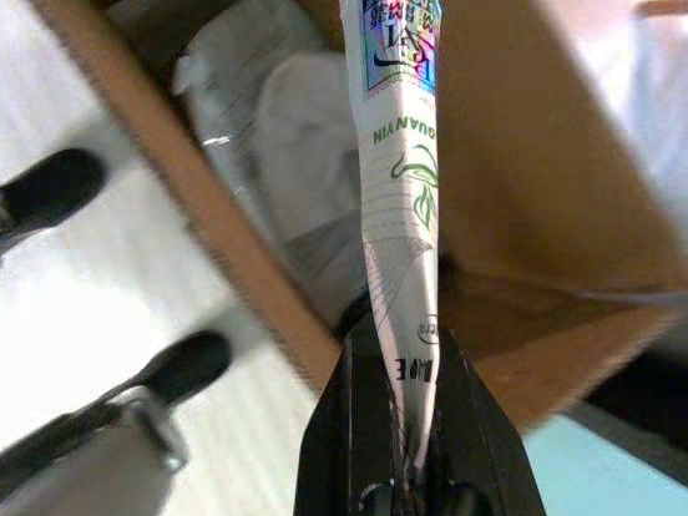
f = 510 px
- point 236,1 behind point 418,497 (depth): 426 millimetres
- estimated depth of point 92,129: 603 millimetres
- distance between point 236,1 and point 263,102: 115 millimetres
